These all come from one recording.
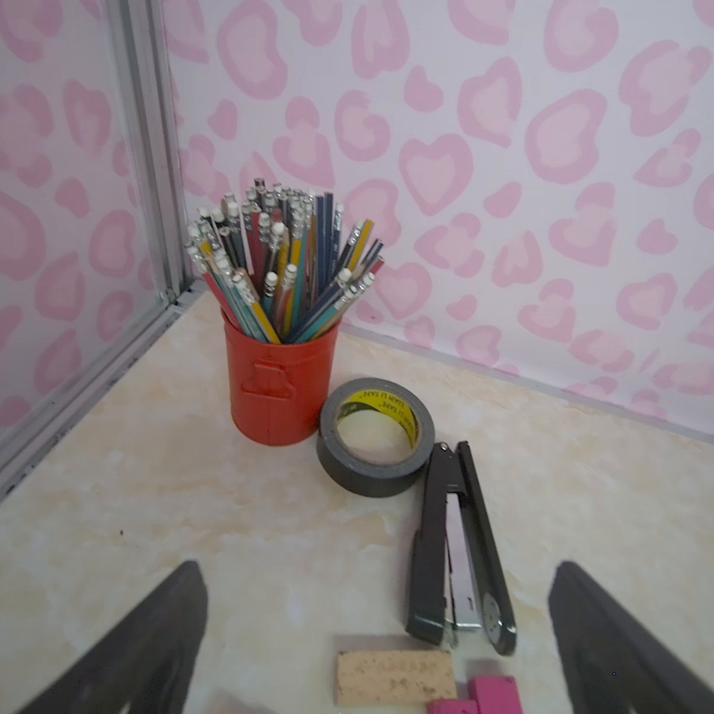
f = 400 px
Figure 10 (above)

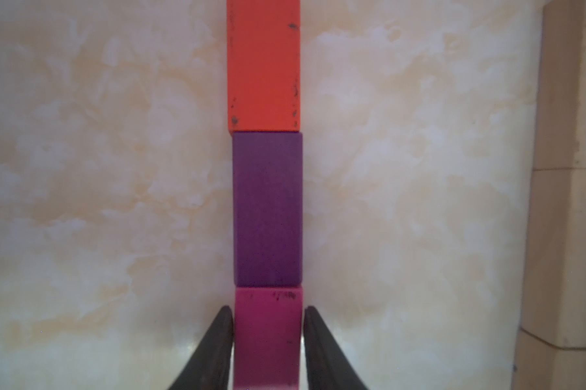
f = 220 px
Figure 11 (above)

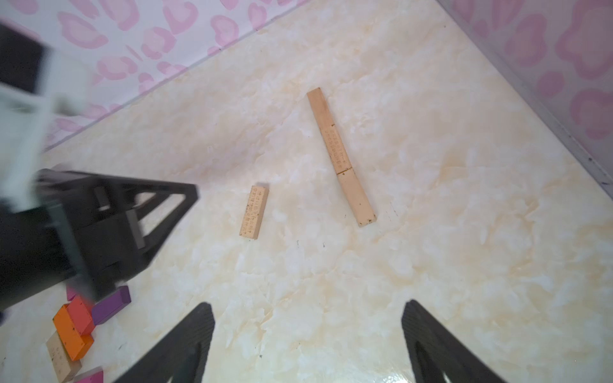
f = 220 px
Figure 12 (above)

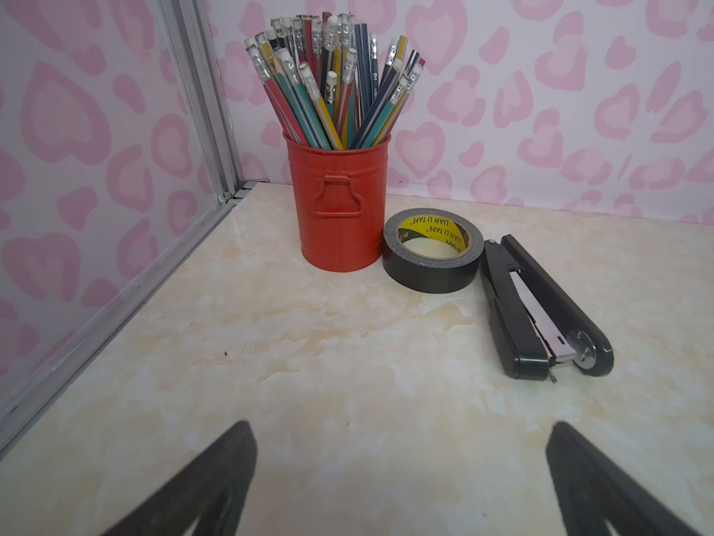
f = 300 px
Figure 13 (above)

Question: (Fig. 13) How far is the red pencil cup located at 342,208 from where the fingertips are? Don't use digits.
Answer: eight inches

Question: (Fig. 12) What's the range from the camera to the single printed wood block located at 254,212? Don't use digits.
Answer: thirteen inches

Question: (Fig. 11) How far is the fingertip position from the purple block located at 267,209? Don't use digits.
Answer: two inches

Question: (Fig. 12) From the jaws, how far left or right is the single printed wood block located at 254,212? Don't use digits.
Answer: three inches to the left

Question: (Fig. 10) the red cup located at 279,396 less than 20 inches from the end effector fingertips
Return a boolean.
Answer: true

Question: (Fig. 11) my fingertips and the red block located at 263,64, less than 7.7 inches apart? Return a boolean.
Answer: true

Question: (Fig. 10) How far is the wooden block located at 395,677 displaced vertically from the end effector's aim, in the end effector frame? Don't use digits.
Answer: eight inches down

